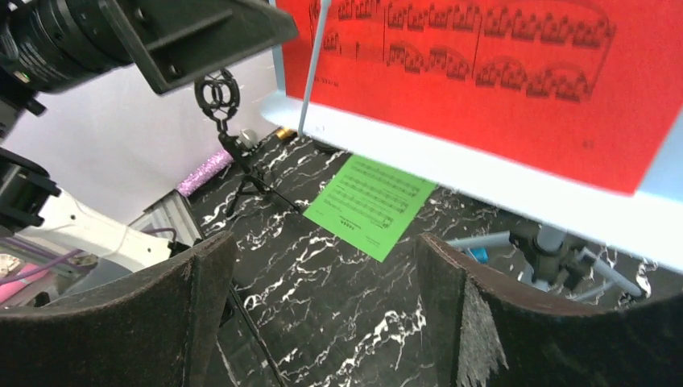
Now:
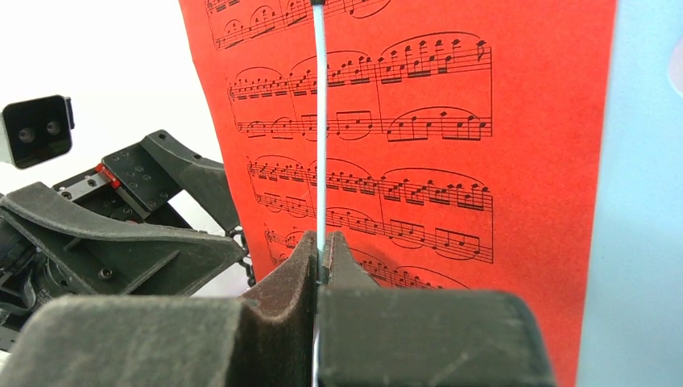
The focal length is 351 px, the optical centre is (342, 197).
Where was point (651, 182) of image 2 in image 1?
out of view
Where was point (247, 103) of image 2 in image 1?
out of view
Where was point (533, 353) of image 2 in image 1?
on the gripper
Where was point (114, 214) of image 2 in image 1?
out of view
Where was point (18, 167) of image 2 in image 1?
out of view
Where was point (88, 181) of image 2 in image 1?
out of view
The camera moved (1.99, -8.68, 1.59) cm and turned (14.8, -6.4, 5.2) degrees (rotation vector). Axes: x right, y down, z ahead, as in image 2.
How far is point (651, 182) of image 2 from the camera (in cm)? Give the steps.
In image 1: out of view, so can't triangulate
Estimated depth ≈ 9.2 cm
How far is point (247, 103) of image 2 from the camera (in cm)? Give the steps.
In image 1: out of view, so can't triangulate
Estimated depth ≈ 19.0 cm
